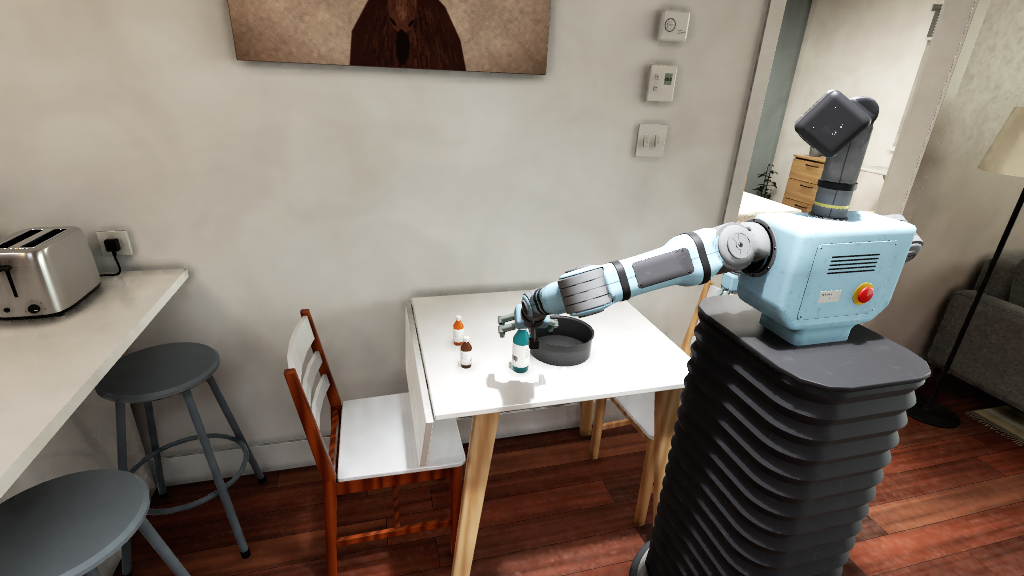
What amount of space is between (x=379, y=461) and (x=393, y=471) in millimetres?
66

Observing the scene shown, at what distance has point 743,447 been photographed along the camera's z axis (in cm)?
103.9

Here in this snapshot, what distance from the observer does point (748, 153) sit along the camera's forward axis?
2108 mm

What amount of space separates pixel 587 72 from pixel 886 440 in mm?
1443

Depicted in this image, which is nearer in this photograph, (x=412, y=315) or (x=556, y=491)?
(x=412, y=315)

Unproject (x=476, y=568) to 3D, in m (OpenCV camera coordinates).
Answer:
(-0.123, 0.973, 1.733)

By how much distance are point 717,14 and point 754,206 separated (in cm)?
338.5

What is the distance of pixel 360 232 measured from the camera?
182.8 centimetres

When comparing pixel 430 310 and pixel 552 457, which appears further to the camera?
pixel 552 457

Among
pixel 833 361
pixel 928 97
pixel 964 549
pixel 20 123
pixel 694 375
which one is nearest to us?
pixel 833 361

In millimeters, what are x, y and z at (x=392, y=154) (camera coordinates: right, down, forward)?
(-419, -468, 1751)

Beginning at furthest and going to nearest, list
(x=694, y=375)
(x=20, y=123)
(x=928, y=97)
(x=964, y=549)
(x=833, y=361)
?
1. (x=928, y=97)
2. (x=964, y=549)
3. (x=20, y=123)
4. (x=694, y=375)
5. (x=833, y=361)

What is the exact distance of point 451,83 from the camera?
171.1 cm

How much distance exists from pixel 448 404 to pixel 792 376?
81.4 cm

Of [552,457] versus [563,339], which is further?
[552,457]

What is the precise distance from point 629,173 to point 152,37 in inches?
64.66

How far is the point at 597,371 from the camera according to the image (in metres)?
1.514

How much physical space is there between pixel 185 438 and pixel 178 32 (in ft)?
4.607

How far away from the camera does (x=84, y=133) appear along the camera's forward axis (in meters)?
1.499

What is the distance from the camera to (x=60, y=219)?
5.147ft

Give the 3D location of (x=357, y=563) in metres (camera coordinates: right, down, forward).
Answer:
(-0.535, 0.955, 1.732)

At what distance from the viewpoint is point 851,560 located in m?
1.827

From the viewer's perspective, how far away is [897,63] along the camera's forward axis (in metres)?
5.170
